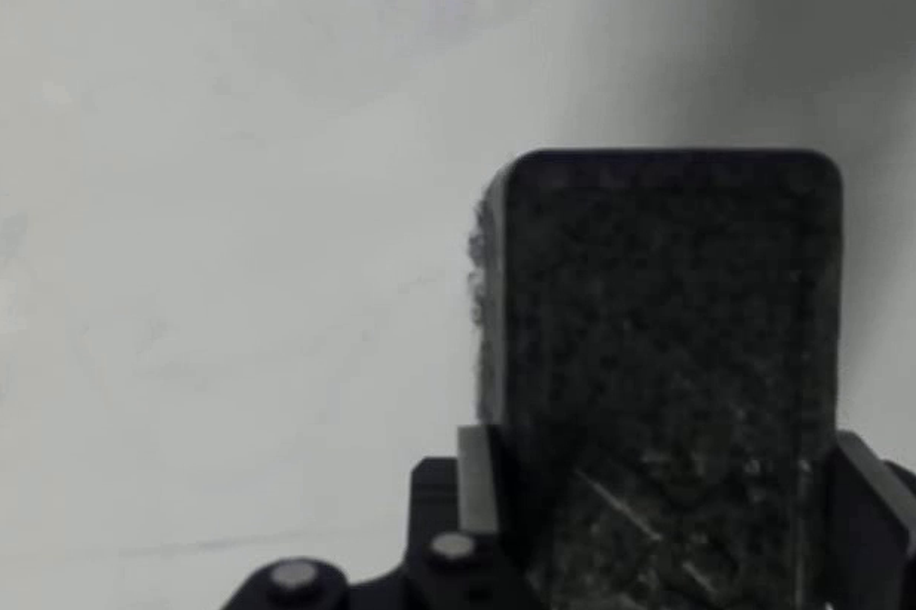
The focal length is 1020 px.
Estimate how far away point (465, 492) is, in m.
0.14
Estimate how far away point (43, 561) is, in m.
0.26
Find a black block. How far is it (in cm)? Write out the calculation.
Pixel: (670, 290)
Edges: (490, 436), (832, 436)
Span in the image = 832 − 490 = 342 px
Actual span ≈ 5.2 cm
Distance from the camera = focal length × actual span ÷ span in the image = 1020 × 5.2 ÷ 342 = 15.5 cm
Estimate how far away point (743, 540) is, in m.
0.15
